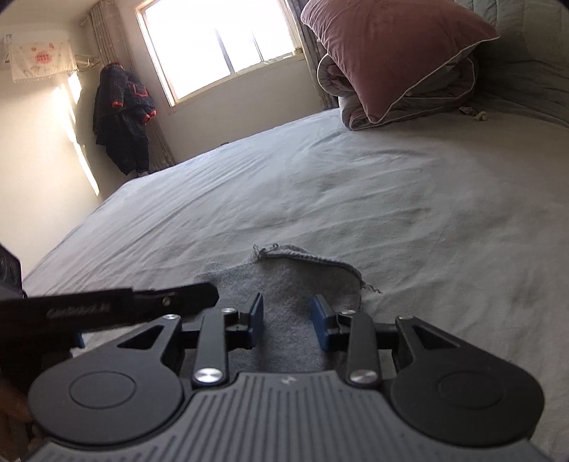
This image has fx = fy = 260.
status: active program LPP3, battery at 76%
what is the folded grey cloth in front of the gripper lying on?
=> it's lying on a bed with a plain, light grey cover.
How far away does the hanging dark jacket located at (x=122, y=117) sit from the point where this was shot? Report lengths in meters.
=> 1.83 m
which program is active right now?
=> LPP3
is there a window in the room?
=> yes, there's a bright window on the back wall.
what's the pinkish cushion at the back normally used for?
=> resting your head or back on
